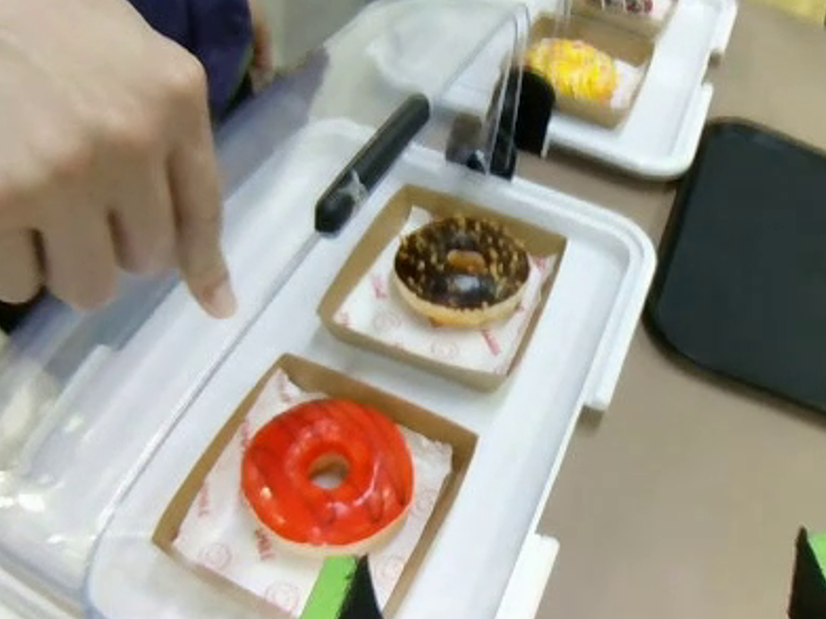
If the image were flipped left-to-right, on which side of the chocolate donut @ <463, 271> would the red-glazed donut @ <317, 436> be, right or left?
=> right
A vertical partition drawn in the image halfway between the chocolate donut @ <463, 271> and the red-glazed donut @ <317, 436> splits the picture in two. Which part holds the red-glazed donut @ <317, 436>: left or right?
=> left
